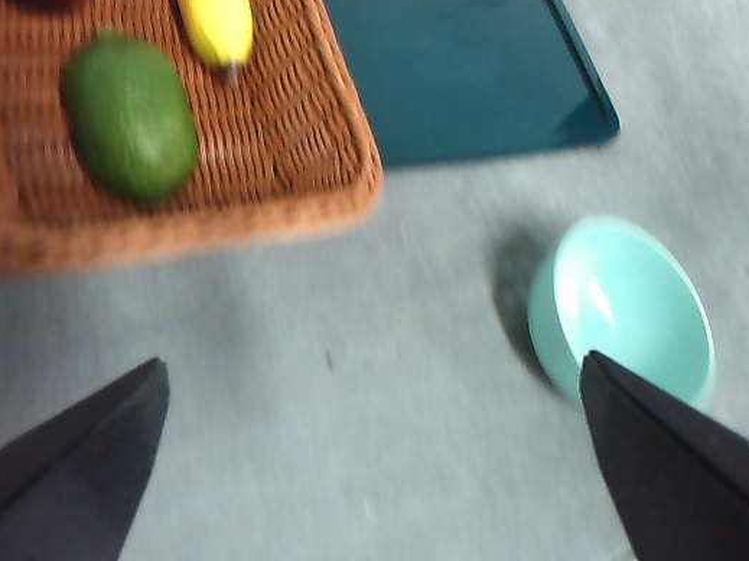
To group a napkin with the dark-green avocado, which side of the photo, right or left, should it be placed on?
left
Suppose you trimmed away the left half of the picture. Would most of the dark-green avocado remain?
no
